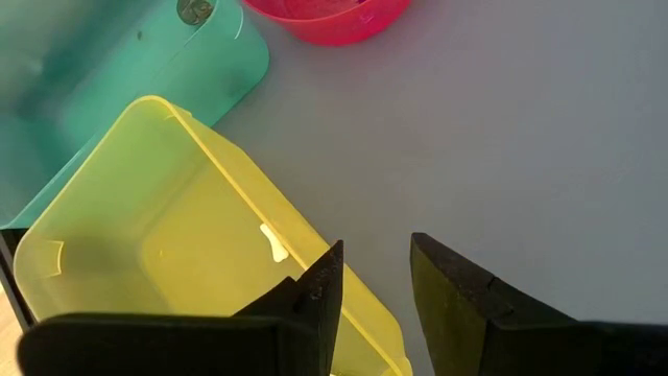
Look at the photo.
- For this photo, is the spot at pixel (221, 259) or the spot at pixel (443, 126) closer to the camera?
- The spot at pixel (443, 126)
- distance from camera to the spot at pixel (281, 168)?
- About 0.211 m
- At what distance from the camera does the spot at pixel (98, 296) appear?
- About 0.201 m
